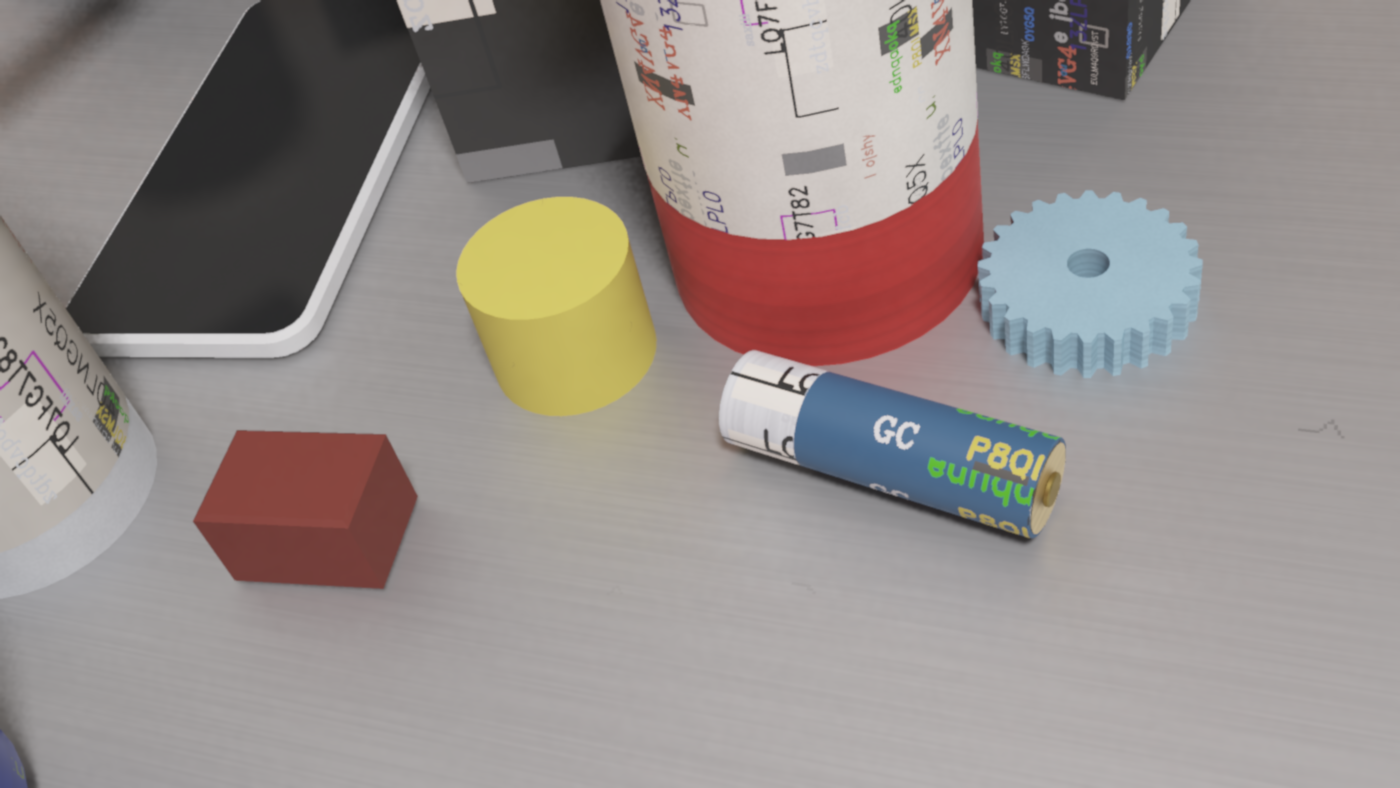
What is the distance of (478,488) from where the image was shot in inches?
13.45

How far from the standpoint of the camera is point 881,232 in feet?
1.05

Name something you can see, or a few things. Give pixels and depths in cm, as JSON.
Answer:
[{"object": "battery", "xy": [894, 442], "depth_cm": 30.5}, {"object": "phone", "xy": [259, 188], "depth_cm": 41.8}]

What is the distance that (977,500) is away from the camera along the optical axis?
0.30 m

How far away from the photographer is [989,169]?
38.2 centimetres

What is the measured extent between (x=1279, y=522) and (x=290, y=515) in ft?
0.65

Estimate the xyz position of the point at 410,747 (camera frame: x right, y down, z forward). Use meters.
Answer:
(-0.057, 0.070, 0.300)

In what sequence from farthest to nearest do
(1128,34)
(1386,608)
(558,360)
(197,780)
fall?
1. (1128,34)
2. (558,360)
3. (197,780)
4. (1386,608)

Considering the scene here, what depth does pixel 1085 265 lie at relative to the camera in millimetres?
345

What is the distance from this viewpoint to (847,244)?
0.32 meters

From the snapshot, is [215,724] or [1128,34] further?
[1128,34]

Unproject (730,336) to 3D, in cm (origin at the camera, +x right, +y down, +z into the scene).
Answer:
(0.7, -1.3, 35.2)

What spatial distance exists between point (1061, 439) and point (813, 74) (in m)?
0.09

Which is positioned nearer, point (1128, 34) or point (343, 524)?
point (343, 524)

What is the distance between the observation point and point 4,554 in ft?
1.10

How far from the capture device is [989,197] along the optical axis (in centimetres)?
37.5

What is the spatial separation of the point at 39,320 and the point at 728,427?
0.485 ft

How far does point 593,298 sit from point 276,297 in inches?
4.00
